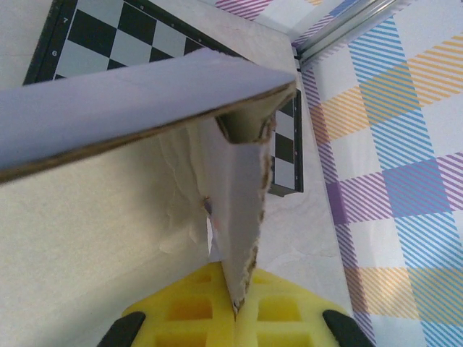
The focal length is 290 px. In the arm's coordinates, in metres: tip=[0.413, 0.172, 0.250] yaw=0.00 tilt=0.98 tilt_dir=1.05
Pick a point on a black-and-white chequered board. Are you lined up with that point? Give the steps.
Black-and-white chequered board: pixel (90, 36)
Where the gripper would land if it went straight down: (86, 279)
Offset right in the picture ≈ -0.040 m
Offset up in the picture ≈ 0.231 m
Picture right, in the arm's axes = (cos(yaw), sin(yaw)) = (cos(0.00), sin(0.00)) = (1.000, 0.000)
Picture up, in the arm's axes = (-sin(yaw), cos(yaw)) = (0.000, 1.000)
Move = offset right × picture right + offset up × picture up = -0.040 × (1.000, 0.000) + 0.231 × (0.000, 1.000) = (-0.040, 0.231) m
Goal = tip + move = (0.413, 0.172) + (-0.040, 0.231) = (0.373, 0.403) m
Distance to move = √((-0.040)² + 0.231²) = 0.234 m
Lined up (within 0.02 m)? 0.234 ≥ 0.02, so no
